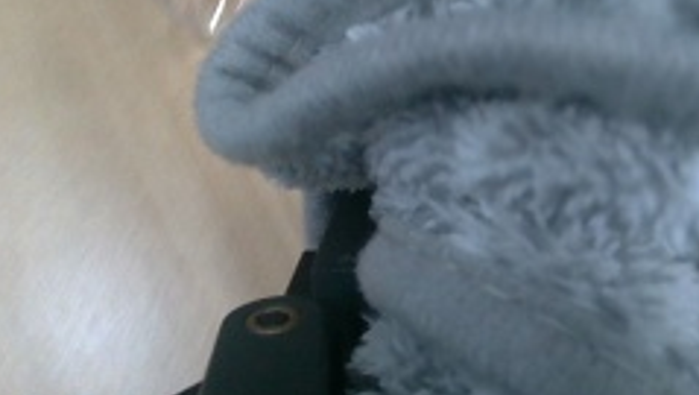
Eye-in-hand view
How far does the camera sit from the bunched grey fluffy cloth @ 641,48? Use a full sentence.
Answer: The camera sees the bunched grey fluffy cloth @ 641,48 at a depth of 62 mm.
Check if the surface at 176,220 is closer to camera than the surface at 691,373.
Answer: no
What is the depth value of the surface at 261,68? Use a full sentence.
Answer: Measured from the camera, the surface at 261,68 is 82 mm away.
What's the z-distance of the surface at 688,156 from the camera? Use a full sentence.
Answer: Along the camera's viewing axis, the surface at 688,156 is 62 mm out.
